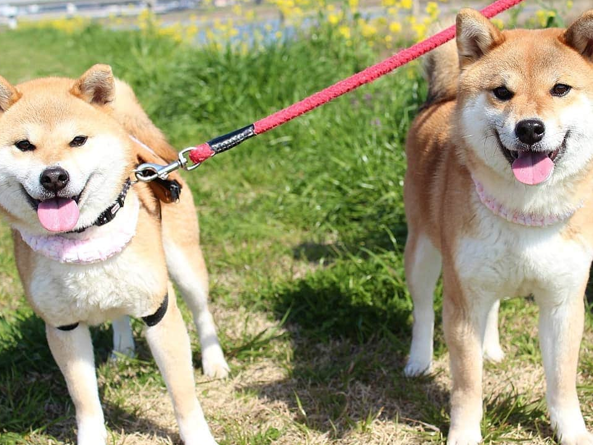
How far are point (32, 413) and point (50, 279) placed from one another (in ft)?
3.16

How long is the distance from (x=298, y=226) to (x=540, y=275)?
99.1 inches

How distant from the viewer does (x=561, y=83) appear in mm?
2215

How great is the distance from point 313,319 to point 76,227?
5.46 ft

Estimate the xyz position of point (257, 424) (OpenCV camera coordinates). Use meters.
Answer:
(-0.18, 0.91, 2.96)

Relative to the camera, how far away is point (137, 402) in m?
3.13

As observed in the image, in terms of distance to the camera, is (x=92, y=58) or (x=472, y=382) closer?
(x=472, y=382)

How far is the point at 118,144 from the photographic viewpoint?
2370mm

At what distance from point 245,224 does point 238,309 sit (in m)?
1.00

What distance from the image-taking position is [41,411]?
3035mm

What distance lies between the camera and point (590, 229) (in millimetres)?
2446

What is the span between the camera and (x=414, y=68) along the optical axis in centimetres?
571

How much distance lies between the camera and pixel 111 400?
3.13 meters

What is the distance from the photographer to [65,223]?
2233 mm

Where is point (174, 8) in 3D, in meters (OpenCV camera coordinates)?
(-3.32, -5.85, 17.86)

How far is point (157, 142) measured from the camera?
310cm

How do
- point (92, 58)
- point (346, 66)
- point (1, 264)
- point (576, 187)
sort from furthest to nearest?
point (92, 58) → point (346, 66) → point (1, 264) → point (576, 187)

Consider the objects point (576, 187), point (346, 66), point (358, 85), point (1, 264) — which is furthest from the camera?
point (346, 66)

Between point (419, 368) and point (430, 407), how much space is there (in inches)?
12.0

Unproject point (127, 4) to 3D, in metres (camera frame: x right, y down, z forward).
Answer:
(-5.95, -7.69, 22.99)

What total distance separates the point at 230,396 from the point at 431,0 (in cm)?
765

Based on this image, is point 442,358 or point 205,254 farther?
point 205,254

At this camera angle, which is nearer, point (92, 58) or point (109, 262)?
point (109, 262)
